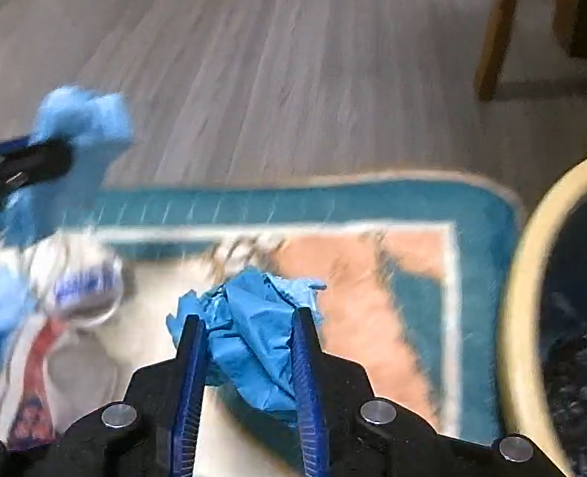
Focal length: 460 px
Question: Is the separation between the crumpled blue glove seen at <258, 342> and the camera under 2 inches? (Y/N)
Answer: N

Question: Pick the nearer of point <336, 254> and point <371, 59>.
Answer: point <336, 254>

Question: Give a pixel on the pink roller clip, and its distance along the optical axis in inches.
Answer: can't see any pink roller clip

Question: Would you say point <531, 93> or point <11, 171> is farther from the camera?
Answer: point <531, 93>

